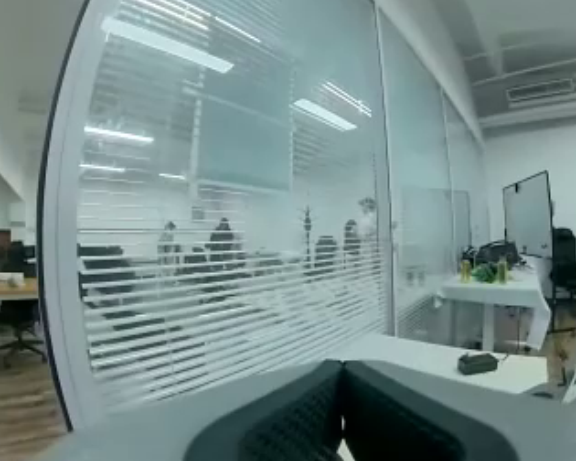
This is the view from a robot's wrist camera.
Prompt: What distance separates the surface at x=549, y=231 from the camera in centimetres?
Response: about 195.3 centimetres

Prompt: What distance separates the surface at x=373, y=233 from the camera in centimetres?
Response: about 108.1 centimetres

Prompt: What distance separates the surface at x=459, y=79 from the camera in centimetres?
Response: about 247.6 centimetres

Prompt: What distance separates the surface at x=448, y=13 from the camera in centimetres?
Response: about 211.7 centimetres

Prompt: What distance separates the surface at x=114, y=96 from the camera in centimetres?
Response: about 49.0 centimetres

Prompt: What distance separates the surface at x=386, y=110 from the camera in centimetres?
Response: about 117.2 centimetres

